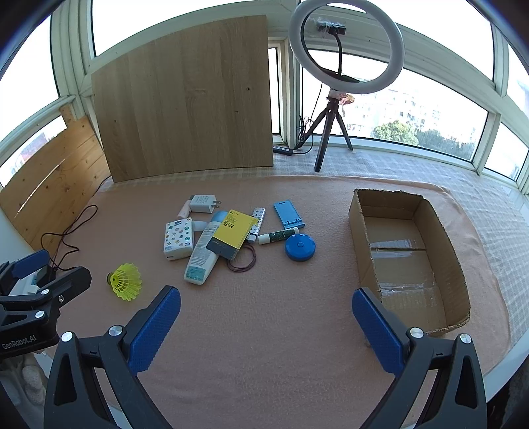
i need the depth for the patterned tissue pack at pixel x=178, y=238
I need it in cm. 33.1cm
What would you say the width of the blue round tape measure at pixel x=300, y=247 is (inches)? 2.0in
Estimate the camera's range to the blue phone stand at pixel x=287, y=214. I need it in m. 0.384m
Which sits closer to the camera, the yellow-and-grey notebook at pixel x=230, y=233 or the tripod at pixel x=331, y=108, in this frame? The yellow-and-grey notebook
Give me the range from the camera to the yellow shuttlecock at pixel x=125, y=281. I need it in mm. 301mm
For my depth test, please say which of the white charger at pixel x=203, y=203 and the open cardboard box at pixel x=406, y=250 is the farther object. The white charger
